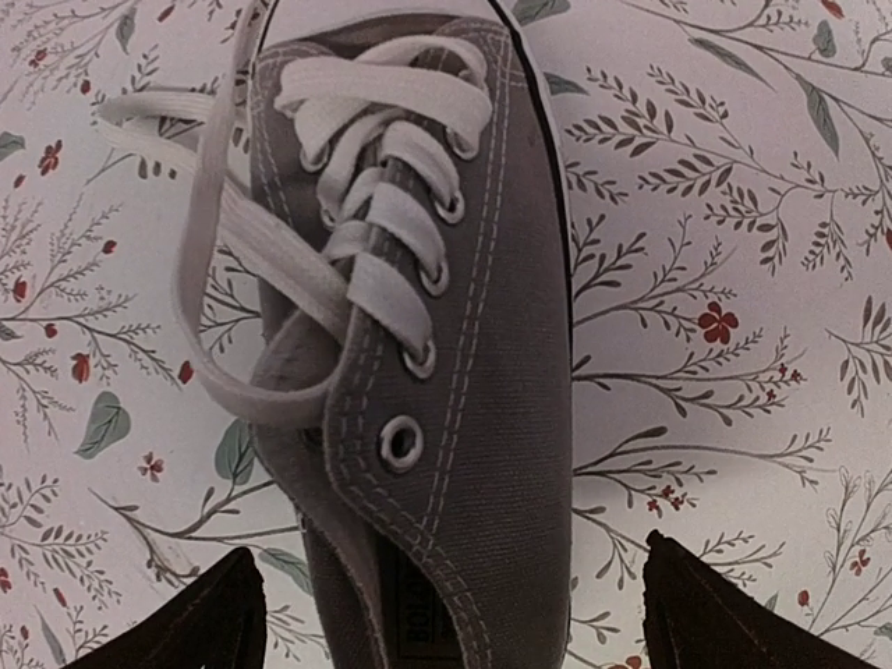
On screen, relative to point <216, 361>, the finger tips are lower.
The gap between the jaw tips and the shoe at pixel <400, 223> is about 7.3cm.
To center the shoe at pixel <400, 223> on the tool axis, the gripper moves 0.9cm left and 7.0cm up.
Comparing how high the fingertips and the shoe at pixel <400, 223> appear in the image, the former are lower.
